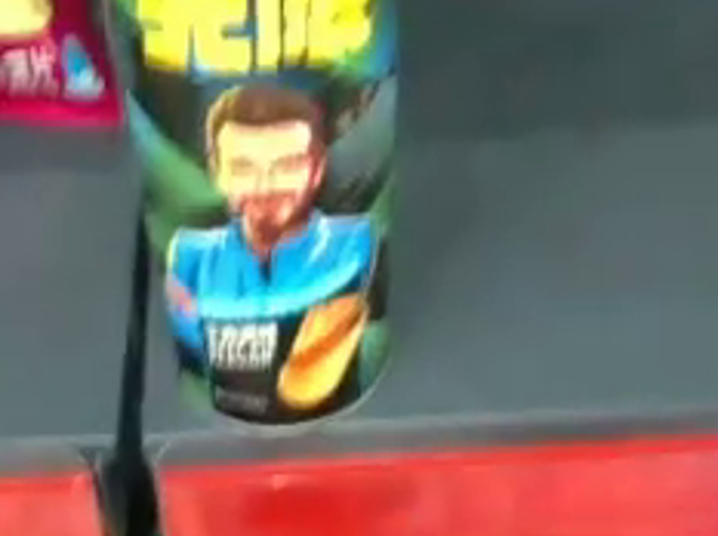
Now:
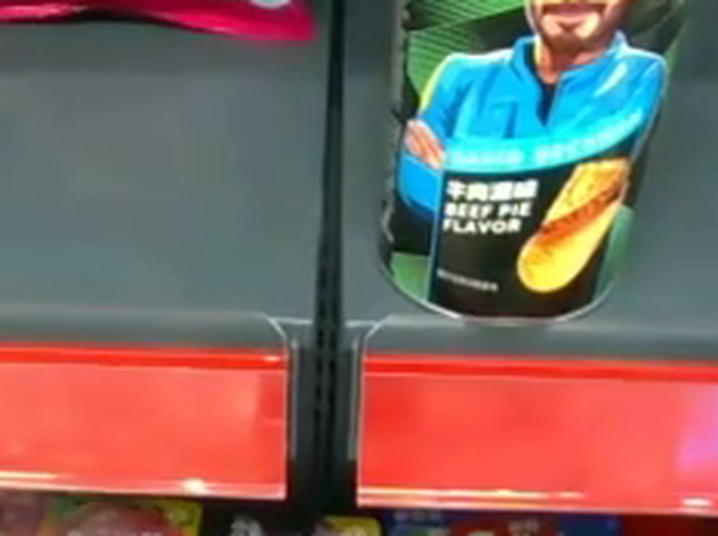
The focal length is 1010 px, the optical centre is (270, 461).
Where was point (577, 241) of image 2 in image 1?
[328, 362]
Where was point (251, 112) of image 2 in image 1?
[69, 211]
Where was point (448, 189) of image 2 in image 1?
[206, 330]
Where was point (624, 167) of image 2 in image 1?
[357, 299]
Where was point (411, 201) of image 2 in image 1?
[181, 336]
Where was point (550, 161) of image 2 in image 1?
[283, 309]
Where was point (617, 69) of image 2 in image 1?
[323, 236]
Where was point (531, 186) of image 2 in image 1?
[272, 328]
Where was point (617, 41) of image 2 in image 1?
[316, 216]
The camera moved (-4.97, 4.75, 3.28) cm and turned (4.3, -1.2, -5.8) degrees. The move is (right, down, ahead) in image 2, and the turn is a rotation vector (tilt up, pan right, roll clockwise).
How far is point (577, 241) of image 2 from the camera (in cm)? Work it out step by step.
In image 1: (328, 362)
Lens distortion: small
Corrected for the turn = (328, 362) rotated by (-4.3, 1.2, 5.8) degrees = (355, 445)
Parallax in x = 355 - 577 = -222 px
Pixels from centre = 355 - 270 = 85 px
Depth = (focal length * move right - pixels from centre * move ahead) / parallax = (1010 * (-4.97) - 85 * 3.28) / (-222) = (-5019.7 - 278.8) / (-222) = -5298.5 / (-222) = 23.9 cm
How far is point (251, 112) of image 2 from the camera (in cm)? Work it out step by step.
In image 1: (69, 211)
Lens distortion: small
Corrected for the turn = (69, 211) rotated by (-4.3, 1.2, 5.8) degrees = (116, 273)
Parallax in y = 273 - 112 = 161 px
Pixels from centre = 273 - 461 = -188 px
Depth = (focal length * move down - pixels from centre * move ahead) / parallax = (1010 * 4.75 - (-188) * 3.28) / 161 = (4797.5 - (-616.64)) / 161 = 5414.14 / 161 = 33.6 cm
